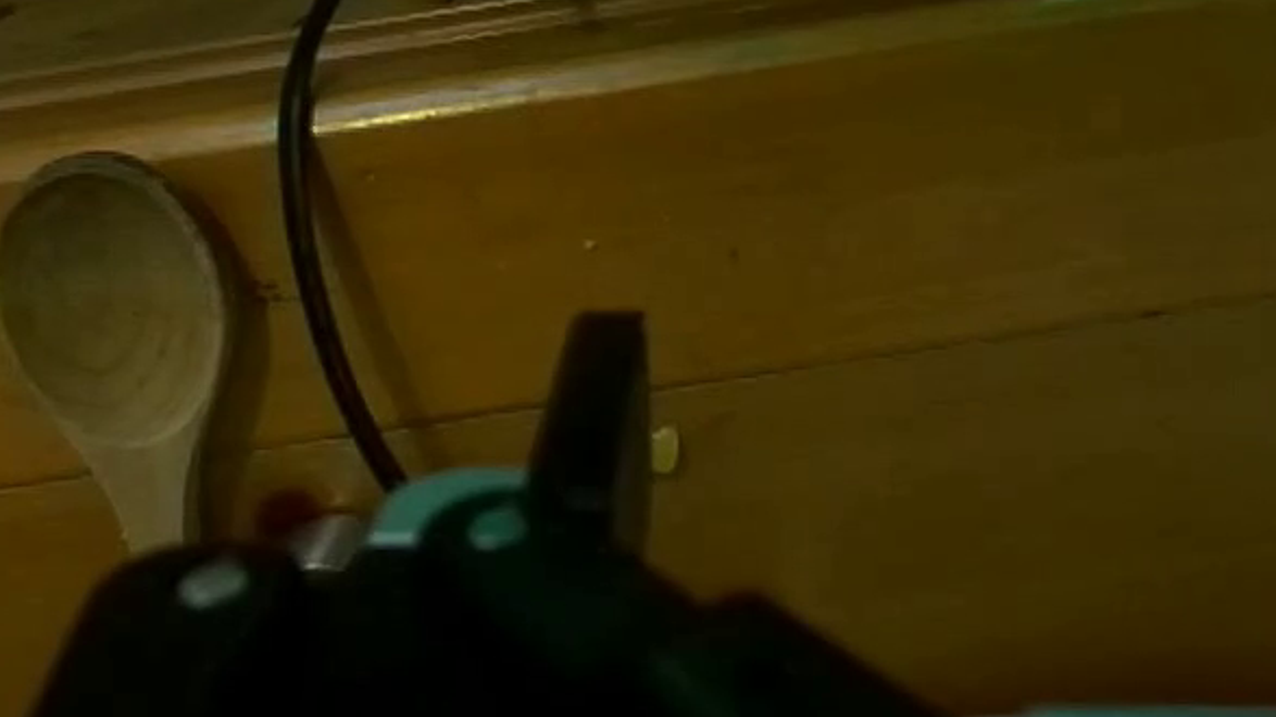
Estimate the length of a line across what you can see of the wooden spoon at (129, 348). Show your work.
Real size ~ 5.1 cm
Edges: (16, 374), (230, 326)
Size in pixels = sqrt((230 - 16)**2 + (374 - 326)**2) = 219 px
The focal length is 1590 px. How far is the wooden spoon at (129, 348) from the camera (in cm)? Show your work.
Distance from the camera = focal length * real size / size in pixels = 1590 * 5.1 / 219 = 37.0 cm
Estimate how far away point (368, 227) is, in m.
0.391
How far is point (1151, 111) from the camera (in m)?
0.390
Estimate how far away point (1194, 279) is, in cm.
40.3
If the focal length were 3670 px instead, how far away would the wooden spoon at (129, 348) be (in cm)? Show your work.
Distance from the camera = focal length * real size / size in pixels = 3670 * 5.1 / 219 = 85.5 cm
